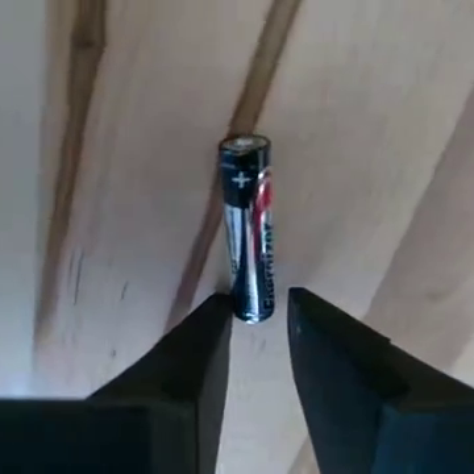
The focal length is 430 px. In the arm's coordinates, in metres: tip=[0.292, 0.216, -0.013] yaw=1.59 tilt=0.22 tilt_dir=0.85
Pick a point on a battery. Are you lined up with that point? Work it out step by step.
Battery: pixel (245, 227)
Where the gripper would land: (264, 311)
Offset right in the picture: about -0.006 m
Offset up in the picture: about 0.028 m
Picture right, in the arm's axes = (cos(yaw), sin(yaw)) = (cos(1.59), sin(1.59)) = (-0.019, 1.000)
Picture up, in the arm's axes = (-sin(yaw), cos(yaw)) = (-1.000, -0.019)
Move = offset right * picture right + offset up * picture up = -0.006 * (-0.019, 1.000) + 0.028 * (-1.000, -0.019) = (-0.028, -0.007) m
Goal = tip + move = (0.292, 0.216) + (-0.028, -0.007) = (0.264, 0.209) m
Length of the move = sqrt((-0.028)^2 + (-0.007)^2) = 0.029 m
Lined up (within 0.02 m)? 0.029 >= 0.02, so no
